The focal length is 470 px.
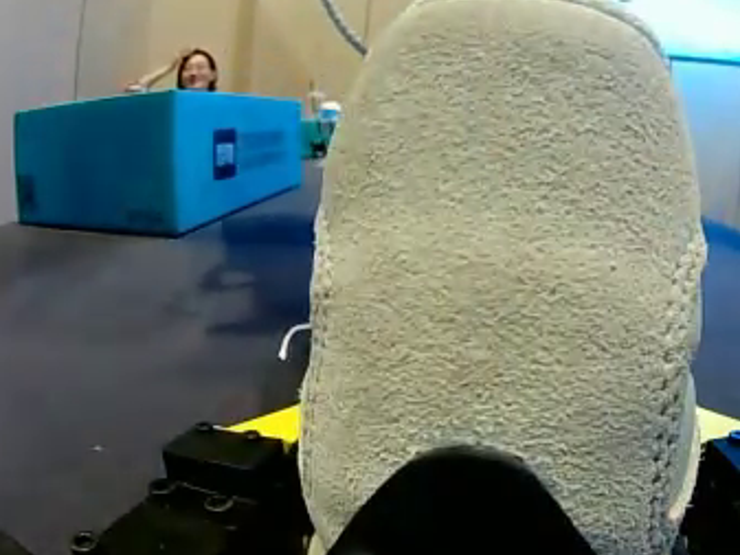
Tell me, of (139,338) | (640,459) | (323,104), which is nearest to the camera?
(640,459)

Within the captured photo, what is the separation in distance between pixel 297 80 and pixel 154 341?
2598 millimetres

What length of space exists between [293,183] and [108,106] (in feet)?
1.188

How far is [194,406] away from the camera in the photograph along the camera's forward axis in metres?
0.182

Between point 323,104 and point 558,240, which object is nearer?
point 558,240

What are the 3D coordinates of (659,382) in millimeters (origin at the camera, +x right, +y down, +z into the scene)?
(43, 17, 59)

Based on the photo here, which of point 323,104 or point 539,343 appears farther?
point 323,104

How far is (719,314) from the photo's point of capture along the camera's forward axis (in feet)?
0.778

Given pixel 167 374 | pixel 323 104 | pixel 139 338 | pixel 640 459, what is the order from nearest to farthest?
pixel 640 459
pixel 167 374
pixel 139 338
pixel 323 104

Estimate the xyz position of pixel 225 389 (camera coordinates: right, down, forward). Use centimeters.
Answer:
(-6.6, 4.9, 19.5)

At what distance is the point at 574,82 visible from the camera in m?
0.064

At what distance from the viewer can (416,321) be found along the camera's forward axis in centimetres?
6.9

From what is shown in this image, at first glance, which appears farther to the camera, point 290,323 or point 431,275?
point 290,323

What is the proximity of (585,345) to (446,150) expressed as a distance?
0.120 ft

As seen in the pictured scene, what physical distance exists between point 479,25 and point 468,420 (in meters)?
0.064

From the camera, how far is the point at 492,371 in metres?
0.065

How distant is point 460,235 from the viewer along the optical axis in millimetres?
68

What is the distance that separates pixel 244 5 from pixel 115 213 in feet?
8.807

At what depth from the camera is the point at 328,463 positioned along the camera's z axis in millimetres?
74

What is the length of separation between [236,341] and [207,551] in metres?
0.183

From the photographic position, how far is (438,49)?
7.1 centimetres

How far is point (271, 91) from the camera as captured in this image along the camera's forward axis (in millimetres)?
2625

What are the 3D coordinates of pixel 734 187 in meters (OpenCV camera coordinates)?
(1.687, -0.399, 1.656)
